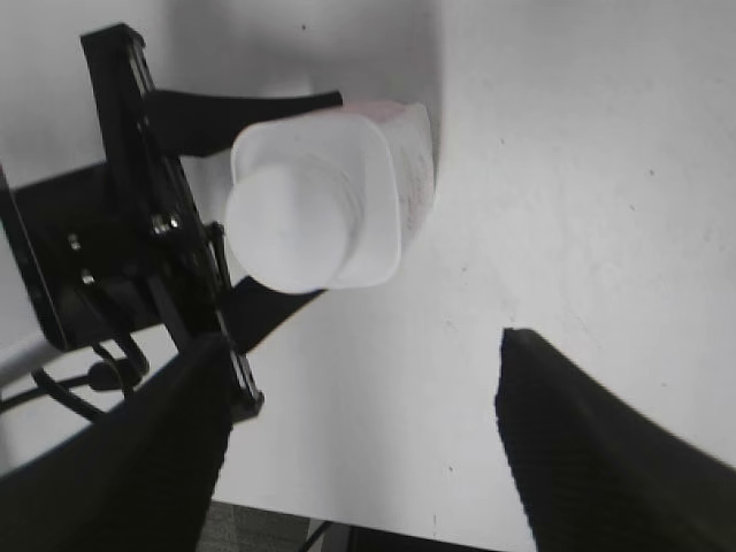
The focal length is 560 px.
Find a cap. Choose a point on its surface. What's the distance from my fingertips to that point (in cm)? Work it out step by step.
Where the fingertips would meet: at (365, 373), depth: about 12.1 cm
Cap: at (289, 230), depth: about 15.8 cm
Ahead = object depth - fingertip depth = 15.8 - 12.1 = 3.7 cm
Right of the fingertips: about -2.2 cm
Down from the fingertips: about -3.2 cm
Total distance = sqrt(ahead^2 + right^2 + down^2) = sqrt(3.7^2 + (-2.2)^2 + (-3.2)^2) = 5.4 cm
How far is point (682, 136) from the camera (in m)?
0.229
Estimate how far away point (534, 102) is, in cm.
24.2
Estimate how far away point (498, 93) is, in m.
0.245
